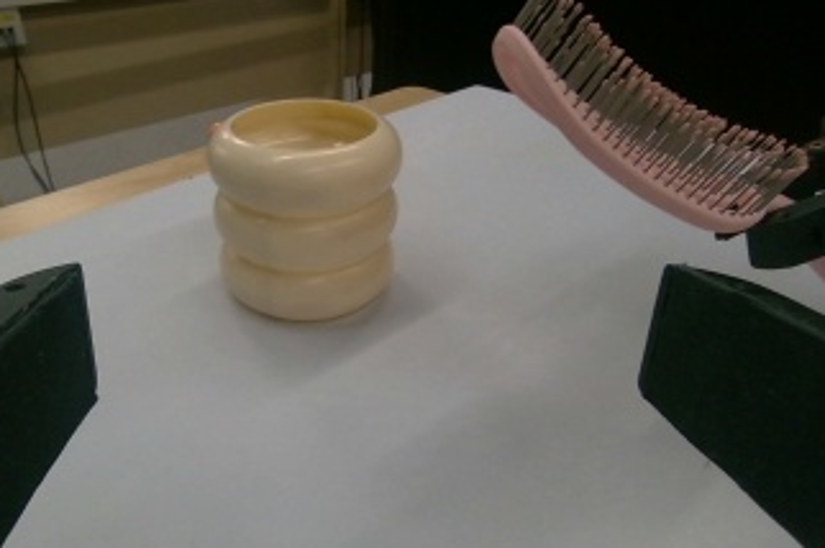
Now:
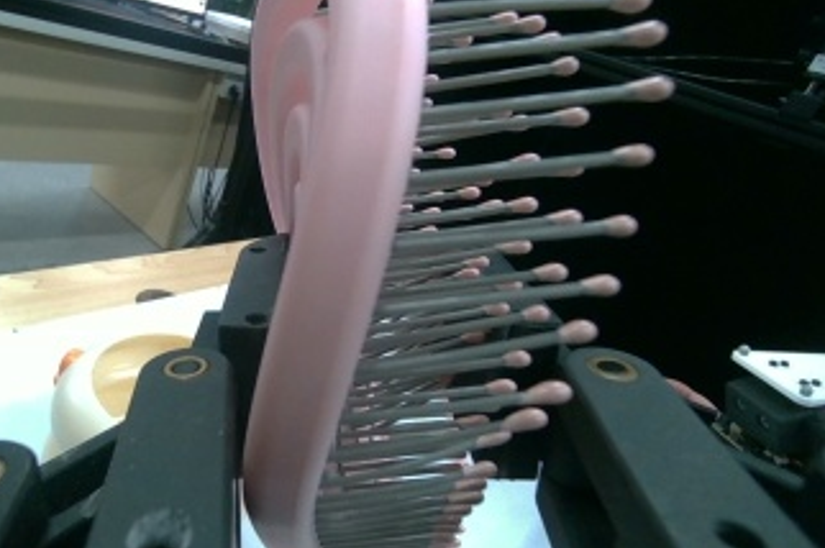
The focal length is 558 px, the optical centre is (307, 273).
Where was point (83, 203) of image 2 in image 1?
hidden
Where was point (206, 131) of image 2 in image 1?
[343, 39]
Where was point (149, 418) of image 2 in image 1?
on the gripper
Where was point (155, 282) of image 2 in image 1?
hidden
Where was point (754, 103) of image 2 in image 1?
out of view
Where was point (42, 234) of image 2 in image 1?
hidden
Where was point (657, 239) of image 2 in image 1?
out of view
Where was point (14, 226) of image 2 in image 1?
hidden
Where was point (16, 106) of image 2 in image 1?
[172, 65]
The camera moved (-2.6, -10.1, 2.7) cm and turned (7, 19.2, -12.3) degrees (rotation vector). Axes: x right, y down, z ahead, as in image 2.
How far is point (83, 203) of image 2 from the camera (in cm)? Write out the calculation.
Match in image 1: hidden, so can't triangulate
Estimated depth ≈ 211.8 cm
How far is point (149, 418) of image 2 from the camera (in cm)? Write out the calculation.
Match in image 1: it moves with the camera, so can't triangulate
Estimated depth ≈ 6.5 cm
